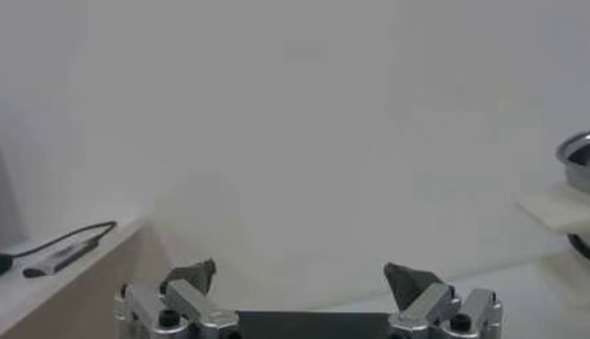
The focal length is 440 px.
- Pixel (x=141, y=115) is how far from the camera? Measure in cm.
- 66.1 centimeters.
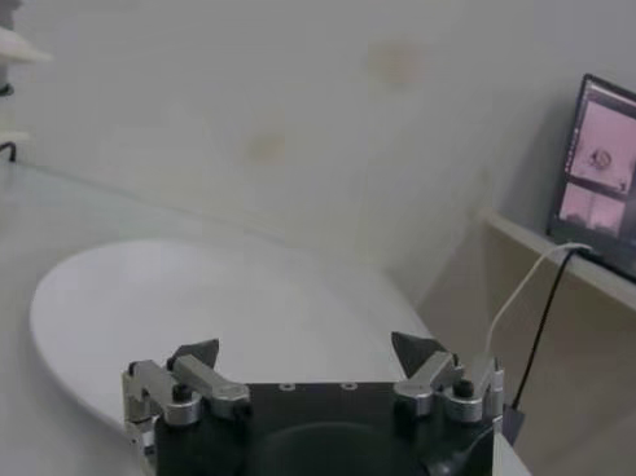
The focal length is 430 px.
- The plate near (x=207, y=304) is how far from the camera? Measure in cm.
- 42.8 centimeters.
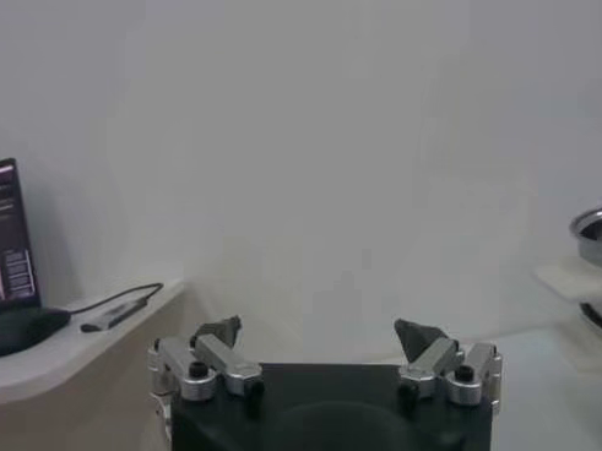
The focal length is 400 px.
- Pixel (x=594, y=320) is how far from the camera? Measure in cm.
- 33.6 centimeters.
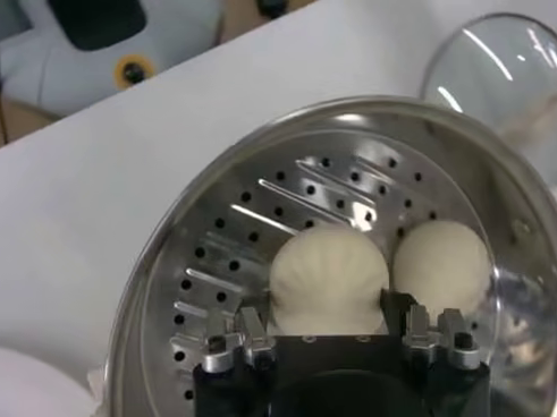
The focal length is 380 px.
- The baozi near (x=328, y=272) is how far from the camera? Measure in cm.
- 23.2 centimeters.
